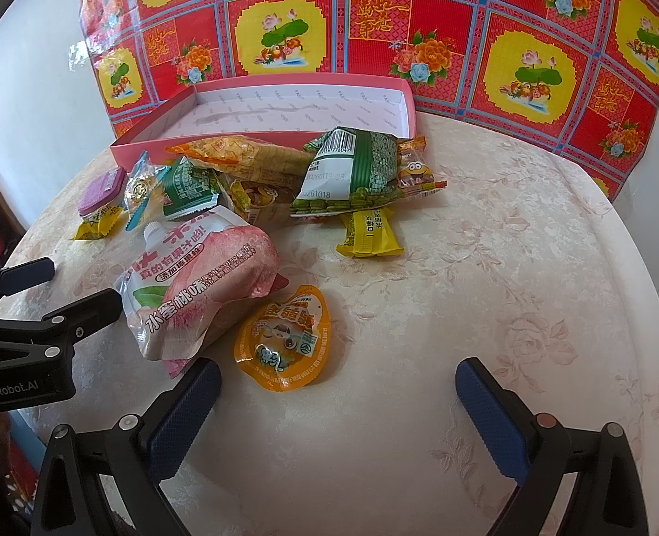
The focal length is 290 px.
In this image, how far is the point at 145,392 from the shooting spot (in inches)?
3.98

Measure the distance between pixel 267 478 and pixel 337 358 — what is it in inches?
2.26

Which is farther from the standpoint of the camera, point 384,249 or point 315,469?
point 384,249

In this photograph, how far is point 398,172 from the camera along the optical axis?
15.4cm

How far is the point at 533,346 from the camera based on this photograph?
11.1cm

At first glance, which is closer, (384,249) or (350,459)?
(350,459)

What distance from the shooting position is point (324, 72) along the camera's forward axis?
0.279 metres

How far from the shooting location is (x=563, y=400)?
3.60 inches

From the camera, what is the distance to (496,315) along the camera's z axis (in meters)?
0.123

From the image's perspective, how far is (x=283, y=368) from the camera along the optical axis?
0.319 ft

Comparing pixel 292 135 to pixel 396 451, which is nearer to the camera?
pixel 396 451

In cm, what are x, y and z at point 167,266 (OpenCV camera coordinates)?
(-7.0, -0.1, 10.9)

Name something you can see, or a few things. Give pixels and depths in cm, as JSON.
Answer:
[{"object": "orange jelly cup", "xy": [284, 339], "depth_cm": 10.2}, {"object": "pouch", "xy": [201, 283], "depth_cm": 10.1}, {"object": "green bean pack", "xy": [354, 171], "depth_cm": 12.7}, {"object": "round table", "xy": [503, 292], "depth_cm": 13.1}, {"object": "yellow bar", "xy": [370, 234], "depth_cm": 13.5}]

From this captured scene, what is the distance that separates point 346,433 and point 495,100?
349mm

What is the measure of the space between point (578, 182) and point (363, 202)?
0.267 meters

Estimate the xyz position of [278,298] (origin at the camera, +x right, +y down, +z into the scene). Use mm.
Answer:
(-24, 14, 132)

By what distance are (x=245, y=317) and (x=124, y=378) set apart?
0.072 m

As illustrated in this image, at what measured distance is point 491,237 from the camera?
156 millimetres
